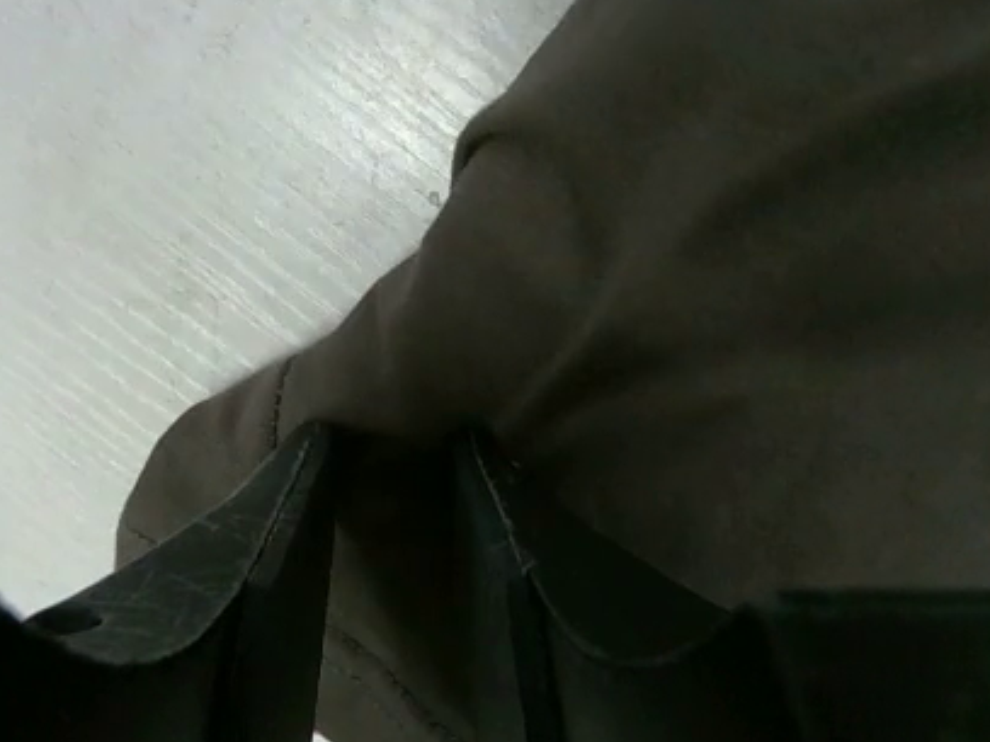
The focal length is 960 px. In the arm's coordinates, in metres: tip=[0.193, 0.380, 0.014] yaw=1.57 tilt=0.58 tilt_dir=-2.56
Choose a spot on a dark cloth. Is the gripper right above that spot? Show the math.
Dark cloth: at (797, 260)
Going straight down, the gripper lands at: (376, 432)
Error right in the image ≈ 0.056 m
Error up in the image ≈ 0.035 m
Image right, in the arm's axes = (cos(yaw), sin(yaw)) = (cos(1.57), sin(1.57)) = (0.001, 1.000)
Image up, in the arm's axes = (-sin(yaw), cos(yaw)) = (-1.000, 0.001)
Move = error right × image right + error up × image up = 0.056 × (0.001, 1.000) + 0.035 × (-1.000, 0.001) = (-0.035, 0.056) m
Goal = tip + move = (0.193, 0.380) + (-0.035, 0.056) = (0.158, 0.436) m
Length of the move = √((-0.035)² + 0.056²) = 0.066 m
Lined up (within 0.02 m)? 0.066 ≥ 0.02, so no
